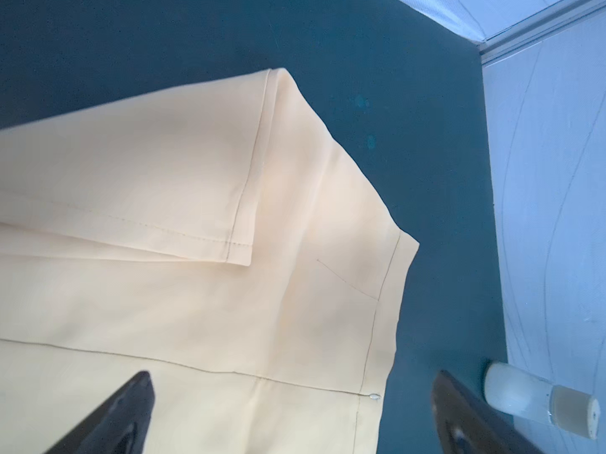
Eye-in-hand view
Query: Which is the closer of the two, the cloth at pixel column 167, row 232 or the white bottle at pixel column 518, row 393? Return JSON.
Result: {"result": "cloth"}
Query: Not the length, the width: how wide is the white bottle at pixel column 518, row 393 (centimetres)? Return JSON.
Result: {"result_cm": 5.2}
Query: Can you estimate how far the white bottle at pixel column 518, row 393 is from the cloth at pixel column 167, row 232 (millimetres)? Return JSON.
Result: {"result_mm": 482}
